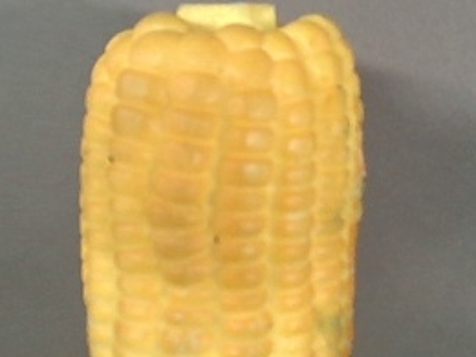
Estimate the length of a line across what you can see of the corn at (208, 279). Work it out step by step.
Actual size: about 4.5 cm
Opposite edges: (83, 279), (354, 279)
Size in pixels = 354 - 83 = 271 px
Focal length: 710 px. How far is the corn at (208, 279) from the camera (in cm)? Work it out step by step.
Distance from the camera = focal length * actual size / size in pixels = 710 * 4.5 / 271 = 11.8 cm
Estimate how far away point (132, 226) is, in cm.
10.9
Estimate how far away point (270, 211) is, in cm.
11.2
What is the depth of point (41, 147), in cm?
18.8
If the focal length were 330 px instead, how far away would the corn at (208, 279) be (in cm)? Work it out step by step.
Distance from the camera = focal length * actual size / size in pixels = 330 * 4.5 / 271 = 5.5 cm
